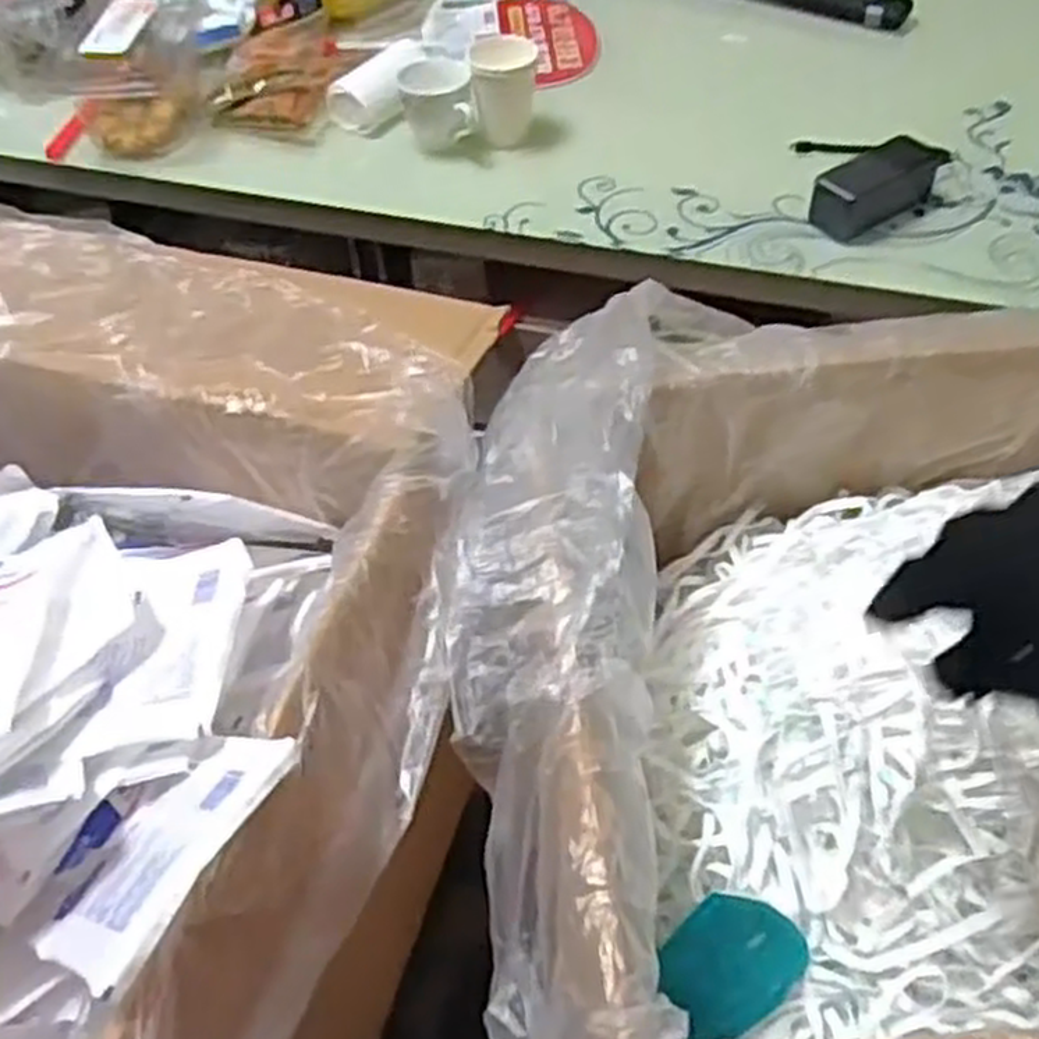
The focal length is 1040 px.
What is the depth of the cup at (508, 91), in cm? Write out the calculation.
Endpoints: (505, 34), (497, 148)
Physical size ≈ 12.2 cm
Size in the image = √((505 - 497)² + (148 - 34)²) = 114 px
Depth = focal length × physical size / size in the image = 1040 × 12.2 / 114 = 111.3 cm
